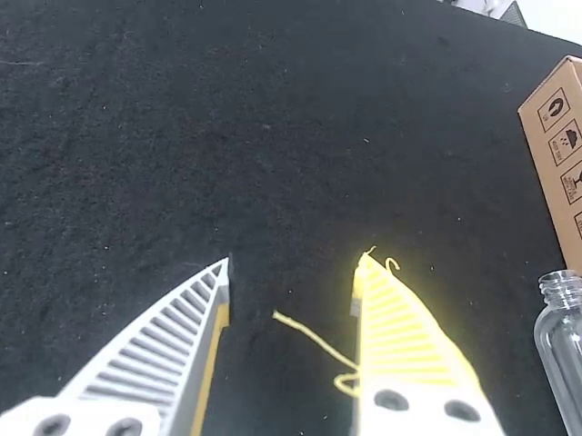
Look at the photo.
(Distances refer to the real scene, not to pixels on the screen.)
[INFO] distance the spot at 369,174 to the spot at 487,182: 81 mm
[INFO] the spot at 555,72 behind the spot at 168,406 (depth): 209 mm
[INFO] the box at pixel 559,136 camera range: 271 mm
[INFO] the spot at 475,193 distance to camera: 258 mm
